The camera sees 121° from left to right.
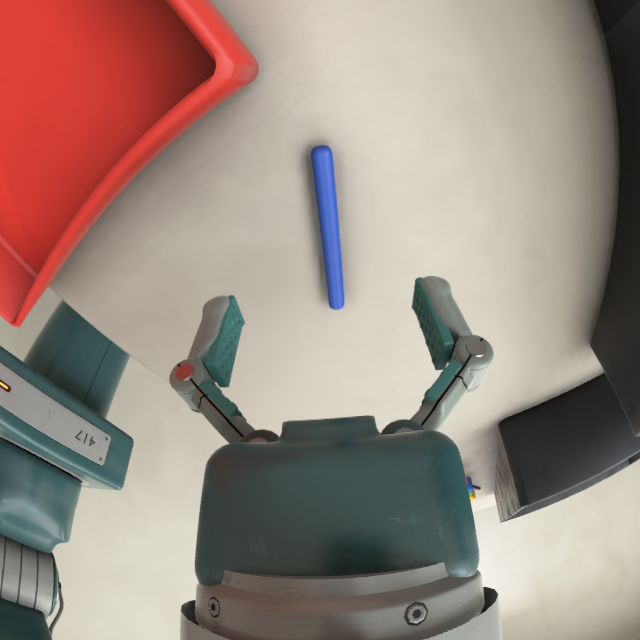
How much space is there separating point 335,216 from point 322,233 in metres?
0.01

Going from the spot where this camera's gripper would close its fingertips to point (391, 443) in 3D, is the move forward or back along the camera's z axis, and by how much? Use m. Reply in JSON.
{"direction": "back", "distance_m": 0.063}

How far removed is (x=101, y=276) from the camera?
17.1 centimetres

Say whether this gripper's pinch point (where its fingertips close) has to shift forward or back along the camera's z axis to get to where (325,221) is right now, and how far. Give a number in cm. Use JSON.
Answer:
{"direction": "forward", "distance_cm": 2.3}

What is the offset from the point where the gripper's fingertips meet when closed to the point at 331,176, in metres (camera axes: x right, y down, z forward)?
(0.003, -0.057, 0.007)

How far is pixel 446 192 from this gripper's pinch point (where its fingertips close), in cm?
8.9

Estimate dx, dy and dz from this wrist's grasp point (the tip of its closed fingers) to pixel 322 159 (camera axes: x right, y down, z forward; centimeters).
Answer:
(-0.1, -6.2, 0.0)

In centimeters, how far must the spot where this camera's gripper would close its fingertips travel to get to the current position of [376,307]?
8.6

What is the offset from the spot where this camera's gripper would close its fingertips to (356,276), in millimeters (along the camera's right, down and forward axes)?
(20, -18, 60)

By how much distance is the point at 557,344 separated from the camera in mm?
237

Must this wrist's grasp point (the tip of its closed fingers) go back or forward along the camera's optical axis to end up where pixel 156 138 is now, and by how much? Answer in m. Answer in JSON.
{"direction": "back", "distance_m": 0.045}

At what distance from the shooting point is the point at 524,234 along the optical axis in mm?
155

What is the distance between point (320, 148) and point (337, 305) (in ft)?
0.31

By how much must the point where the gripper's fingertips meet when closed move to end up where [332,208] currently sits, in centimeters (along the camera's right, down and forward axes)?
(0.4, -4.5, 1.8)

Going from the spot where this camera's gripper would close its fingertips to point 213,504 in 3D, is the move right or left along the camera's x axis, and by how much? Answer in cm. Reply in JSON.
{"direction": "left", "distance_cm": 2.3}

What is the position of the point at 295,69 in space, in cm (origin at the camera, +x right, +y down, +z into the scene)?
(-1.0, -10.6, 9.8)

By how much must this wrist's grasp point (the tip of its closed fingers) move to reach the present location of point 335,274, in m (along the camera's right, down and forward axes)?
(0.006, -0.017, 0.046)

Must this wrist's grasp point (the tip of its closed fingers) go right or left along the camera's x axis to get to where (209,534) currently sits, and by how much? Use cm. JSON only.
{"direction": "left", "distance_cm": 2.4}

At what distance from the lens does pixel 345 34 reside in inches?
3.38
